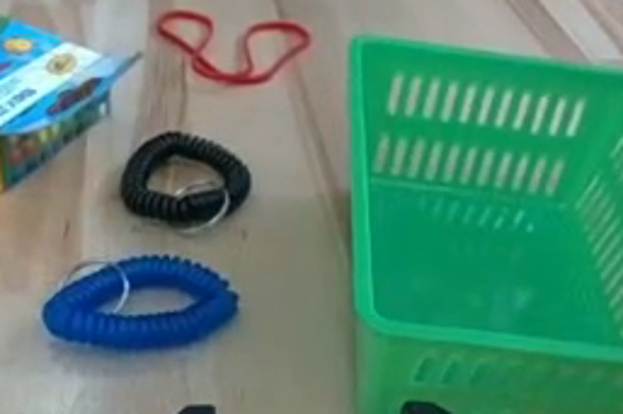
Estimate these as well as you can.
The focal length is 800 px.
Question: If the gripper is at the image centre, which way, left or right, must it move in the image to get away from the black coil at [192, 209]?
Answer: Right

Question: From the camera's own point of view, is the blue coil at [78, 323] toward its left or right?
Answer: Left

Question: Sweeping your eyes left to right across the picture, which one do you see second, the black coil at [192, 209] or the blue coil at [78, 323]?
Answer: The black coil

